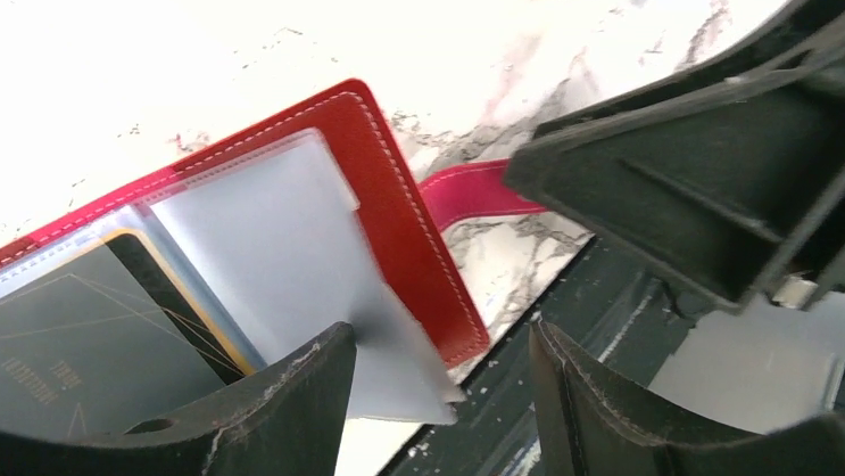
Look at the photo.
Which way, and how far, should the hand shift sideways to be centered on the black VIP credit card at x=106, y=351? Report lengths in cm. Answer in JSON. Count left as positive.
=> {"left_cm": 9.2}
